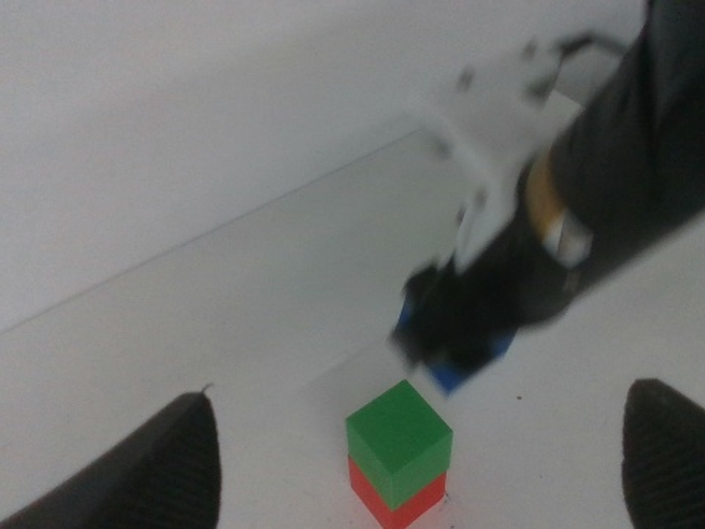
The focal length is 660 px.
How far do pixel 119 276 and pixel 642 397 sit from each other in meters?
0.646

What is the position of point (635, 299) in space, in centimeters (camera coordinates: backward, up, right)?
(-60.9, -3.2, 26.5)

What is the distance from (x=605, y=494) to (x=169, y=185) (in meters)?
0.476

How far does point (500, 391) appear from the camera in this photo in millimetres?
558

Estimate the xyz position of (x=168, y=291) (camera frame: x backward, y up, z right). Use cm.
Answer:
(-67.4, -2.7, -18.2)

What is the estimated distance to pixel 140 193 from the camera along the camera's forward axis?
2.122ft

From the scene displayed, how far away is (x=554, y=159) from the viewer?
0.230 metres

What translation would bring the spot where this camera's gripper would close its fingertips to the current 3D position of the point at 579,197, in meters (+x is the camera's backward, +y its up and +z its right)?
(-0.105, 0.054, 0.065)

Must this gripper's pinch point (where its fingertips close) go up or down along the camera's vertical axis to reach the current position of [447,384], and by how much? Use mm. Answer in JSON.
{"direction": "down", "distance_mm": 37}

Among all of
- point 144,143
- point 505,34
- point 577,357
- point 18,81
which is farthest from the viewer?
point 505,34

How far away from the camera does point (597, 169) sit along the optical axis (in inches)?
8.30

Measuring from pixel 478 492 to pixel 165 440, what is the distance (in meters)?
0.444

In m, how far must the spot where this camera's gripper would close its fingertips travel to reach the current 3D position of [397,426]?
0.321

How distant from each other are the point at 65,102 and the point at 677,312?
0.558m

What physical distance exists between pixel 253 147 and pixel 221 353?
217mm

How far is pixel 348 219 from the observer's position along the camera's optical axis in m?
0.723

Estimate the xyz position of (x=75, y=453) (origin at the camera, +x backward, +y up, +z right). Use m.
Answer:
(-0.553, -0.152, -0.221)

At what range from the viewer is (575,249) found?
0.245 metres

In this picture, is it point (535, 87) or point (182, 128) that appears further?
point (182, 128)

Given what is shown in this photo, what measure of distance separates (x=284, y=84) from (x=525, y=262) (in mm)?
465

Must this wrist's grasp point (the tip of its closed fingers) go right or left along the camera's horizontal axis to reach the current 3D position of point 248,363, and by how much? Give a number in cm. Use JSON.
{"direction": "left", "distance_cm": 10.5}

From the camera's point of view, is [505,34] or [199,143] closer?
[199,143]

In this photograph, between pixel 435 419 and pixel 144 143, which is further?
pixel 144 143

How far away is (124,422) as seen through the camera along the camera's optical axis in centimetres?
57.3

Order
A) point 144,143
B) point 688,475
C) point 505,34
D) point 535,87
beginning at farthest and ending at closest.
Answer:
point 505,34 > point 144,143 > point 535,87 > point 688,475

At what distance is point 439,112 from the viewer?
0.282 meters

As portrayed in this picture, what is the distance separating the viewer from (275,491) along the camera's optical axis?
0.517 meters
